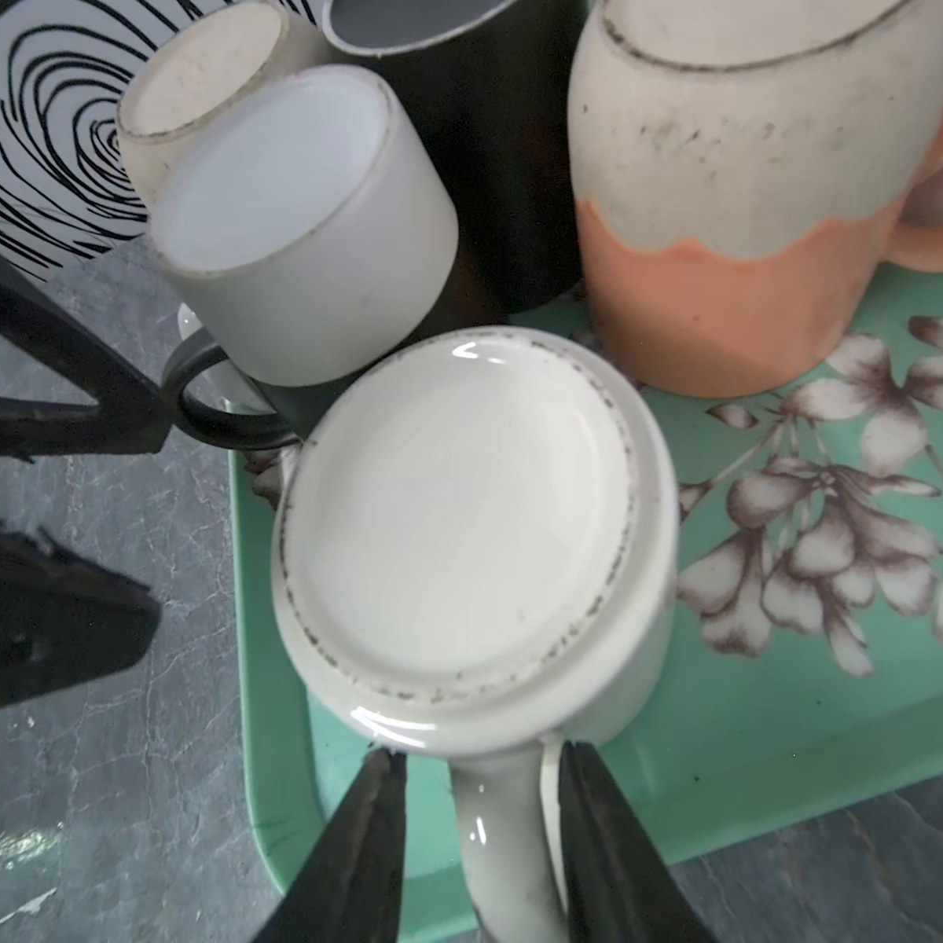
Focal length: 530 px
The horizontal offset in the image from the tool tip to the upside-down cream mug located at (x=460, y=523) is 0.1 inches to the left.
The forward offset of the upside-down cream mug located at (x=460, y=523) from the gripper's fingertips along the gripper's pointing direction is 0.8 inches.
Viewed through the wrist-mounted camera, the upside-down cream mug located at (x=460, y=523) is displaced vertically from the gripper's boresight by 1.4 inches up.
